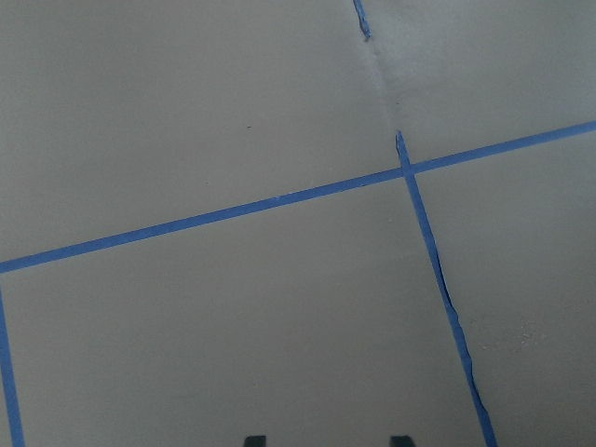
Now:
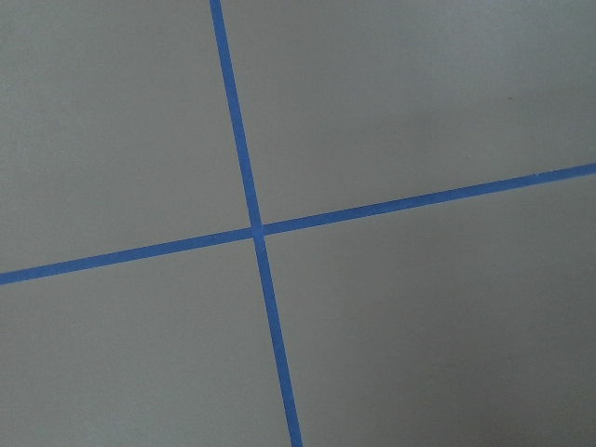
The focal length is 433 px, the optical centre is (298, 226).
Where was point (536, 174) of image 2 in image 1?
[276, 197]
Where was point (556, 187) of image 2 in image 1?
[296, 208]
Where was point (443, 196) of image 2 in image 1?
[184, 223]
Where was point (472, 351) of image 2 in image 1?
[216, 378]
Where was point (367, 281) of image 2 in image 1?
[106, 313]
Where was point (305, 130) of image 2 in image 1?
[45, 168]
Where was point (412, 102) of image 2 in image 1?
[151, 136]
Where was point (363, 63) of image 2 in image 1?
[103, 103]
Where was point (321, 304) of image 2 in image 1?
[58, 339]
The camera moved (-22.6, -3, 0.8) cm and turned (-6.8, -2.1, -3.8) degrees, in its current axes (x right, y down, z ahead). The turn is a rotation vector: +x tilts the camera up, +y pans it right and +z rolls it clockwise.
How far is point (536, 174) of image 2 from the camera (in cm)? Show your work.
Match in image 1: (276, 197)
Lens distortion: small
Without the rotation = (276, 197) rotated by (6.8, 2.1, 3.8) degrees = (295, 144)
Parallax in x = 295 - 536 = -241 px
Pixels from centre = 295 - 298 = -3 px
Depth = (focal length * move right - pixels from centre * move ahead) / parallax = (433 * (-22.6) - (-3) * 0.8) / (-241) = (-9785.8 - (-2.4)) / (-241) = -9783.4 / (-241) = 40.6 cm
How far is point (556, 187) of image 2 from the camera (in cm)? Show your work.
Match in image 1: (296, 208)
Lens distortion: small
Without the rotation = (296, 208) rotated by (6.8, 2.1, 3.8) degrees = (315, 156)
Parallax in x = 315 - 556 = -241 px
Pixels from centre = 315 - 298 = 17 px
Depth = (focal length * move right - pixels from centre * move ahead) / parallax = (433 * (-22.6) - 17 * 0.8) / (-241) = (-9785.8 - 13.6) / (-241) = -9799.4 / (-241) = 40.7 cm
